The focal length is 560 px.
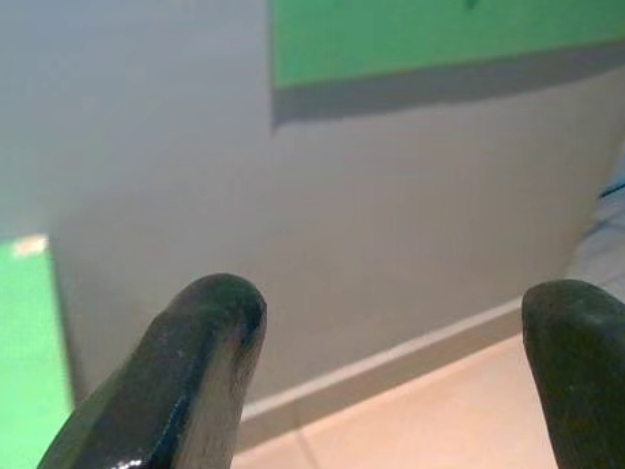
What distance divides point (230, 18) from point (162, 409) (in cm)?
49.2

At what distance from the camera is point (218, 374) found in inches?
2.97

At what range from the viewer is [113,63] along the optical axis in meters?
0.488

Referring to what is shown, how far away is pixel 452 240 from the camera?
85.1 centimetres

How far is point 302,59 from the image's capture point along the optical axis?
0.541m

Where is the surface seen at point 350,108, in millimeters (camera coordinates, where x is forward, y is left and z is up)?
(613, -43, 139)

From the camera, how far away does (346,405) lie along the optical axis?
0.996 meters

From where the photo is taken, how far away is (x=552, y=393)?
89 mm

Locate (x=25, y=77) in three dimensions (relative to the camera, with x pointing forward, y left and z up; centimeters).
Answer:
(46.8, 23.3, 12.8)

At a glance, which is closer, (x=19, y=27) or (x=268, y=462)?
(x=19, y=27)

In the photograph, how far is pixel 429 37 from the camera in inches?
22.80

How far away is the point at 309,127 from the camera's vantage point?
607 millimetres

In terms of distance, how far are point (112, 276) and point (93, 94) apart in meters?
0.212

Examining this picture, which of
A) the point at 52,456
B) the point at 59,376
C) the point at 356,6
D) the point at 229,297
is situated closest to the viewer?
the point at 52,456

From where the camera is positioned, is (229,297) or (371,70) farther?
(371,70)

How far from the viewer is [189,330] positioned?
7.6cm

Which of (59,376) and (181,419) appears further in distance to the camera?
(59,376)

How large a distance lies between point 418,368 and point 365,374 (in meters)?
0.128

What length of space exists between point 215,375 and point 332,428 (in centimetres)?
96.2

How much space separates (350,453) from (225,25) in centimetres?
72.9

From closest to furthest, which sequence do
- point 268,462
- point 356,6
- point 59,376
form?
point 59,376 → point 356,6 → point 268,462

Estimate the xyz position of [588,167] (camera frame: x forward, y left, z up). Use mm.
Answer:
(893, -463, 112)

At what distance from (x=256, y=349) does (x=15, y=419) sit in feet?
1.259
